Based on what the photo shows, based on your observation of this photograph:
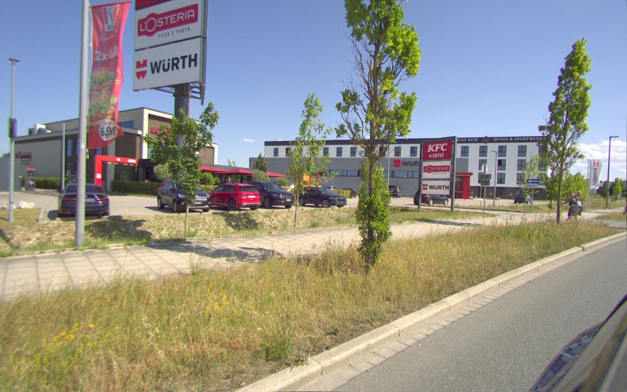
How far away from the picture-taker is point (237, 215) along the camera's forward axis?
1714cm

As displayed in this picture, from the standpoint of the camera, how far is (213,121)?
12.2m

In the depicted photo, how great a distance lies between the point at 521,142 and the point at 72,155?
285 ft

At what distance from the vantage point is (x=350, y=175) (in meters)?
61.0

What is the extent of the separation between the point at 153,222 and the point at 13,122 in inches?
237

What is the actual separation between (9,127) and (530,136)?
89.6 m

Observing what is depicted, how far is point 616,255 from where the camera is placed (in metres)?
7.95

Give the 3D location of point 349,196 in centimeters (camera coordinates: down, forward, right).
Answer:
(56, 4301, 540)

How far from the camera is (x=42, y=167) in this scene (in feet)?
143

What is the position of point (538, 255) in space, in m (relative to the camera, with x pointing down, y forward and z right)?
(1.34, 7.13, 5.05)

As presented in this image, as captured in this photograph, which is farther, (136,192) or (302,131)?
(136,192)

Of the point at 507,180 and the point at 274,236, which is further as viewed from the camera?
the point at 507,180

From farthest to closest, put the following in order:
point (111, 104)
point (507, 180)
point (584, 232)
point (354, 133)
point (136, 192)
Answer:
1. point (507, 180)
2. point (136, 192)
3. point (584, 232)
4. point (111, 104)
5. point (354, 133)

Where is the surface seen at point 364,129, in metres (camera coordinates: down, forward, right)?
(-1.03, 5.54, 0.94)

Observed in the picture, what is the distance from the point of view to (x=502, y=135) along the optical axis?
77495 millimetres

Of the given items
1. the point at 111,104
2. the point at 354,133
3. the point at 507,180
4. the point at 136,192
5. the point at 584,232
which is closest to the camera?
the point at 354,133

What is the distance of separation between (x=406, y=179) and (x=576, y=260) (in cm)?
5137

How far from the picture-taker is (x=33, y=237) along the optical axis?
443 inches

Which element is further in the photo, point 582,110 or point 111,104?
point 582,110

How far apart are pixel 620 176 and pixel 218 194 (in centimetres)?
9486

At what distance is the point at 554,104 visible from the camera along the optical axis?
12506 mm

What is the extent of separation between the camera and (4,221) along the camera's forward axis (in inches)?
474

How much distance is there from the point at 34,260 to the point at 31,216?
10.1 meters
